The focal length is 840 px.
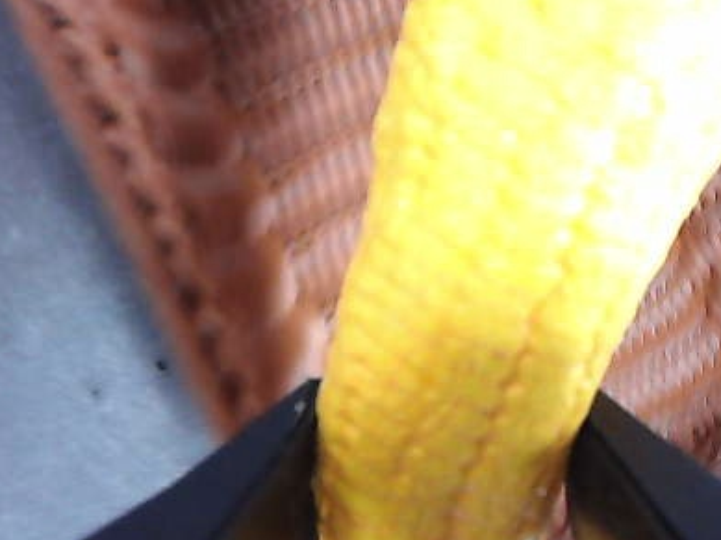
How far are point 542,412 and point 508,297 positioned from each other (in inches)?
0.62

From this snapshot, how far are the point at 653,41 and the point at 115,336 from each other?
0.279 metres

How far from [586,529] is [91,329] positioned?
25.6 cm

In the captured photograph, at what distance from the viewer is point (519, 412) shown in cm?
9.7

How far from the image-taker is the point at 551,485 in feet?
0.342

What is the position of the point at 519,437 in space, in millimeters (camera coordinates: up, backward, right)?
(-20, -98, 19)

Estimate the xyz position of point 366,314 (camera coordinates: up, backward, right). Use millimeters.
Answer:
(-5, -99, 1)

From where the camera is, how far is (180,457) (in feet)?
1.060

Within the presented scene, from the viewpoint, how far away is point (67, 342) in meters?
0.320

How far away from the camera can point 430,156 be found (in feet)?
0.290

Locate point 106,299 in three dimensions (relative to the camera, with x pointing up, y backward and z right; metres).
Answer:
(-0.011, -0.329, -0.095)

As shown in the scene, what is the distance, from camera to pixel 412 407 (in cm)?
9.9

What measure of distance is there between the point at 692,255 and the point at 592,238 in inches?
9.47

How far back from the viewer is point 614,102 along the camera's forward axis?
0.081 metres

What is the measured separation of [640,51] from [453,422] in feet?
0.152

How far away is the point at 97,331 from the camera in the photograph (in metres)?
0.325

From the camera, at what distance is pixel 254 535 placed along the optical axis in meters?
0.088
